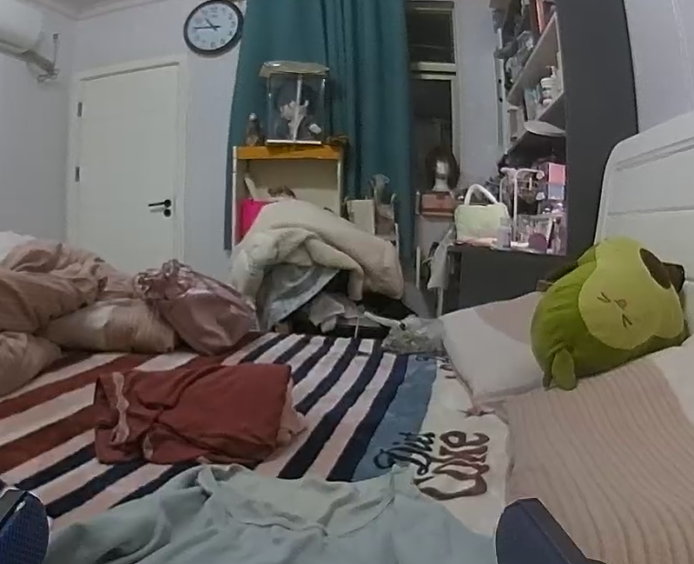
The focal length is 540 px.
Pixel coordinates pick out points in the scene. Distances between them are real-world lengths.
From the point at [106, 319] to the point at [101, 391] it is 49.9 cm.
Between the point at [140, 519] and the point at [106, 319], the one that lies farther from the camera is the point at [106, 319].
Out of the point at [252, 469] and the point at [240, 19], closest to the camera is the point at [252, 469].
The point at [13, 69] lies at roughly 281.5 cm from the camera.
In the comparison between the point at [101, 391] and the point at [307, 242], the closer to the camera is the point at [101, 391].
